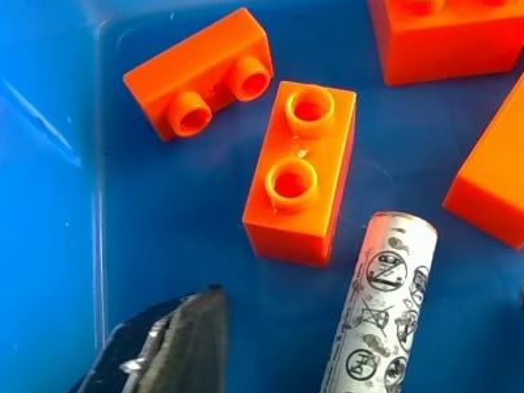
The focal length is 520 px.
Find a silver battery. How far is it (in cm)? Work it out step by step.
Pixel: (375, 341)
Opposite edges: (336, 334), (409, 352)
Span in the image = sqrt((409 - 336)^2 + (352 - 334)^2) = 75 px
Actual span: about 1.3 cm
Depth = focal length * actual span / span in the image = 520 * 1.3 / 75 = 9.0 cm
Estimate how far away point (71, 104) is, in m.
0.113
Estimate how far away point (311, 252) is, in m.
0.105
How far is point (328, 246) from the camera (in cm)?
10.5
